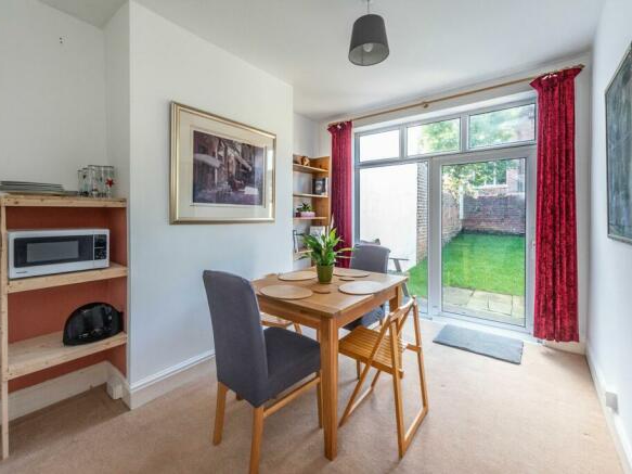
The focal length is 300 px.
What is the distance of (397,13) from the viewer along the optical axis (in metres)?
2.06

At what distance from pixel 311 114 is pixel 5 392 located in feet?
12.6

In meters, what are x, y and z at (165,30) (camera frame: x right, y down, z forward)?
(-1.05, -1.43, 2.08)

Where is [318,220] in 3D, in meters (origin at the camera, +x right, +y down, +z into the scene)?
(0.03, -0.23, 4.22)

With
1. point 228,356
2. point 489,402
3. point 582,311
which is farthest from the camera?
point 582,311

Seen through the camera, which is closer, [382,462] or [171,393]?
[382,462]

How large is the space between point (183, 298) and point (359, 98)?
2.86 meters

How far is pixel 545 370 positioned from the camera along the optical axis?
8.04 ft

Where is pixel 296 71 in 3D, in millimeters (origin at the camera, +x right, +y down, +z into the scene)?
(-188, -1574, 2861)

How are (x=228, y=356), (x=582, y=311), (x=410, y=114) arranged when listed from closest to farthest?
1. (x=228, y=356)
2. (x=582, y=311)
3. (x=410, y=114)

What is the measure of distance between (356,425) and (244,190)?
1965mm

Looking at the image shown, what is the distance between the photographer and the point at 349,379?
2.27 meters

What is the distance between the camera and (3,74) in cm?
175

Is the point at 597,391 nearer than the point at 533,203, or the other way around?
the point at 597,391

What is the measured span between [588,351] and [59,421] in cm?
394

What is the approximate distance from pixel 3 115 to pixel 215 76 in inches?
53.3

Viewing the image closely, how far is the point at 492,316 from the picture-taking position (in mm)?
3354

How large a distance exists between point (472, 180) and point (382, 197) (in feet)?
3.52

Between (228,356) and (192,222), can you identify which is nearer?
(228,356)

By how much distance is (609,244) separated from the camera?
1.99 metres

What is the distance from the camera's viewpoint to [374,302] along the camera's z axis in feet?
6.06

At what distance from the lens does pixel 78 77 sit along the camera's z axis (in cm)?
204

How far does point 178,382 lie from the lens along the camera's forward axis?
7.26 feet
